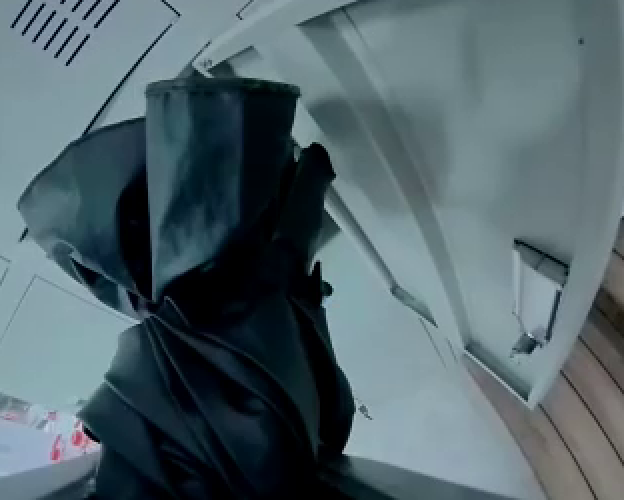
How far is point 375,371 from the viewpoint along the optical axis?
0.659 m

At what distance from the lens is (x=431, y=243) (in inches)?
9.90

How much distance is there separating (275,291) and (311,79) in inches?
5.22

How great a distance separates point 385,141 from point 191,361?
0.529ft

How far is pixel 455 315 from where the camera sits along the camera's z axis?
332mm

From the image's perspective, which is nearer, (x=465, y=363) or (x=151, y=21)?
(x=151, y=21)

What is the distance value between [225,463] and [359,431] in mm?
867

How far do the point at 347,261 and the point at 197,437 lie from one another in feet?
1.835

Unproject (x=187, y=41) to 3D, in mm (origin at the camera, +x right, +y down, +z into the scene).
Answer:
(-92, -180, 218)

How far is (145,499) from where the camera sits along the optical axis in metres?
0.054

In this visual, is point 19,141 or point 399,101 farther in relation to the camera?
point 19,141

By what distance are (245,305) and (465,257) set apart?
20.0cm

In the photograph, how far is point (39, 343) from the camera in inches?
11.47

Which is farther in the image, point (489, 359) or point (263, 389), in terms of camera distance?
point (489, 359)

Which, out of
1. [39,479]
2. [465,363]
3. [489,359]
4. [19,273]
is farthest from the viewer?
[465,363]

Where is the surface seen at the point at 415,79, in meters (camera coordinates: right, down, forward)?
(0.045, -0.070, 0.123)

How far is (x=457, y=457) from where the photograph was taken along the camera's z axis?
754 millimetres

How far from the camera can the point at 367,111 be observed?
167 millimetres

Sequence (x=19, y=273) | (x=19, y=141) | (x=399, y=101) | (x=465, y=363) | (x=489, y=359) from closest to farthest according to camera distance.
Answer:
(x=399, y=101), (x=19, y=141), (x=19, y=273), (x=489, y=359), (x=465, y=363)

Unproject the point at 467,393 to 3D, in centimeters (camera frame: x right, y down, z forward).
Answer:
(46.3, 38.5, 81.2)

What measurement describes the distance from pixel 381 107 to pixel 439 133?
32 mm

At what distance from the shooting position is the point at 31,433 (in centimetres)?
85.2

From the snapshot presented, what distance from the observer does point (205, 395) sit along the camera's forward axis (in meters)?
0.075
